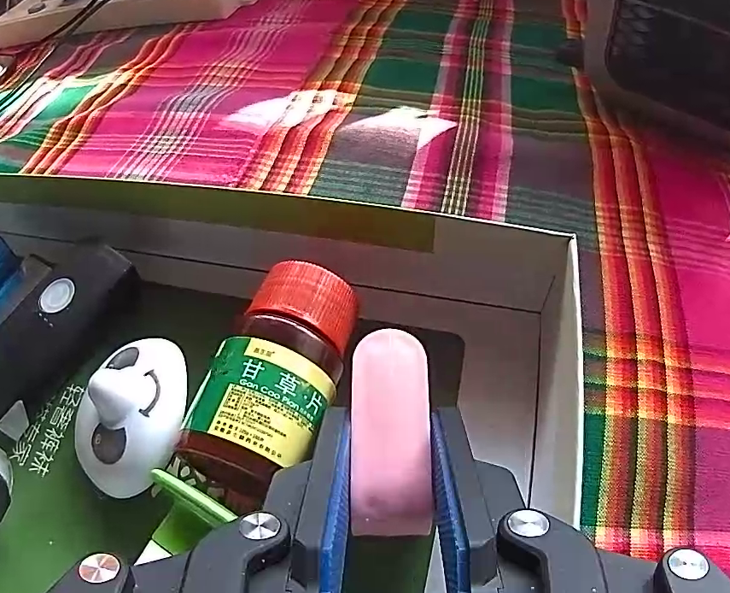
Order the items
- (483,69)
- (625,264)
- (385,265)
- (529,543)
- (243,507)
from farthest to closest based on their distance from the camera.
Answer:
(483,69) > (625,264) > (385,265) > (243,507) > (529,543)

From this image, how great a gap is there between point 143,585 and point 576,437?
0.285ft

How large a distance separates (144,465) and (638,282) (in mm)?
166

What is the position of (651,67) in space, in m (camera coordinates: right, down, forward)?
(0.136, -0.110, 0.207)

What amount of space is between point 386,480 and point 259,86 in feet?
0.723

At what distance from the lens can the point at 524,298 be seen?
15.0 centimetres

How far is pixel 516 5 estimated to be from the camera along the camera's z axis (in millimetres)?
329

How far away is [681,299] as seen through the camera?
164mm

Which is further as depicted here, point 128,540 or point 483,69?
point 483,69

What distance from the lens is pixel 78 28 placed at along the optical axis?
339 millimetres

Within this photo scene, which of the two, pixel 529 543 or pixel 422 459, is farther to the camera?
pixel 422 459

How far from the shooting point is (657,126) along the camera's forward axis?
230 mm

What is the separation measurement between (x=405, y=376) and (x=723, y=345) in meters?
0.119

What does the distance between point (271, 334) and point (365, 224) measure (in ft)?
0.139

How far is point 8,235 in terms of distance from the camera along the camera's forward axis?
190mm

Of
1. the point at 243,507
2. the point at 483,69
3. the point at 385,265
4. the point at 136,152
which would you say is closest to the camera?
the point at 243,507

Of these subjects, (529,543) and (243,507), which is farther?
(243,507)

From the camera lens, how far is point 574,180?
204mm

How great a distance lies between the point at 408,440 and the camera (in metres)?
0.111

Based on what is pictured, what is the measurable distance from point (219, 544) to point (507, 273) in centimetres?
10.5

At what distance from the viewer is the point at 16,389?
0.125 meters

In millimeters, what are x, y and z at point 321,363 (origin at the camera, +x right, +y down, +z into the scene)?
(-10, 16, 122)

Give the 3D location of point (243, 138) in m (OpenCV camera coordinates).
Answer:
(-0.055, -0.071, 0.225)
